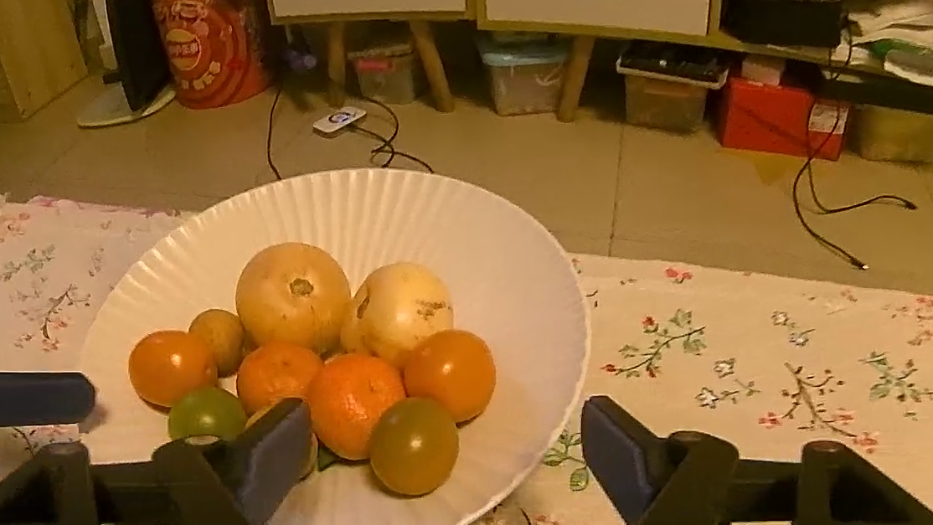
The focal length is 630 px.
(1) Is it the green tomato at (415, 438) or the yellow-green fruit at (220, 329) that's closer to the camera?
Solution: green tomato
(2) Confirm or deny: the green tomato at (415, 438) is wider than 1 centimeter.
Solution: yes
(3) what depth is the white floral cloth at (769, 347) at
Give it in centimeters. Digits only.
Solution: 25.6
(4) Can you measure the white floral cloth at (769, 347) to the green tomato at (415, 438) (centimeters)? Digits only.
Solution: 17.2
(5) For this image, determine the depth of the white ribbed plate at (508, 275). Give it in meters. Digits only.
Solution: 0.268
